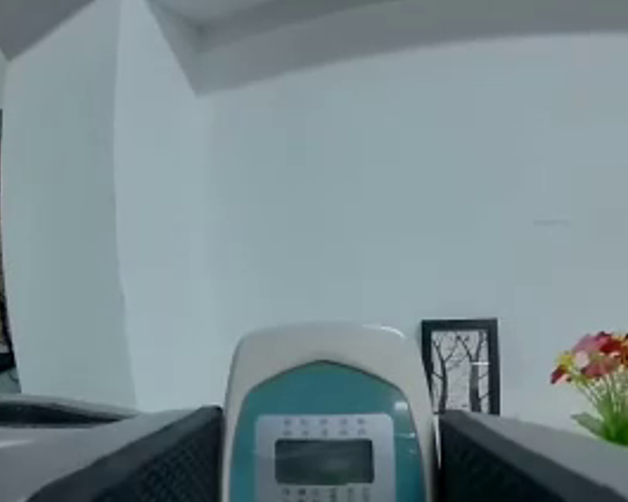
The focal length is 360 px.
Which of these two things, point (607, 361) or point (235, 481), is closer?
point (235, 481)

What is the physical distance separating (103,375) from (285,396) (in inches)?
22.15

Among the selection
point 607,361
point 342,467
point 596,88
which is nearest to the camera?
point 342,467

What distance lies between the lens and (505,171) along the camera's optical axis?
19.24 inches

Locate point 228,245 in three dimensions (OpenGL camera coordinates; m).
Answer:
(-0.157, 0.010, -0.650)

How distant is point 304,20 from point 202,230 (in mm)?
436

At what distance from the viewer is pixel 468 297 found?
51.4cm

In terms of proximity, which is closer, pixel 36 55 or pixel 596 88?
pixel 596 88

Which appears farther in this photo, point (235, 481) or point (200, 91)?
point (200, 91)

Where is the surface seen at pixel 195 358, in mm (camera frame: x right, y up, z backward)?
(-214, -195, -621)

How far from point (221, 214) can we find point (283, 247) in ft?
0.456

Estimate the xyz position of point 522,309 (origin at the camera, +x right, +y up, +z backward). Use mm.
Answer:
(311, -89, -485)

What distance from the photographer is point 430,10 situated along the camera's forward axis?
0.509 meters

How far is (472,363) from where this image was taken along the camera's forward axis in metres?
0.489

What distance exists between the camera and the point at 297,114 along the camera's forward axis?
1.951 feet

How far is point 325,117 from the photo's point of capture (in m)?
0.578

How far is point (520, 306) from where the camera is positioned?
487 millimetres

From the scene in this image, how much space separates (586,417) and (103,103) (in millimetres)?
746

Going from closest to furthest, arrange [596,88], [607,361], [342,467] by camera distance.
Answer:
[342,467] → [607,361] → [596,88]

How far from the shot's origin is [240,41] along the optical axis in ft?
2.049

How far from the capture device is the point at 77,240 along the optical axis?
1.708ft

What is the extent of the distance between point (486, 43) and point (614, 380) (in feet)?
1.655

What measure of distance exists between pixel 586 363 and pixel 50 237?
780 mm
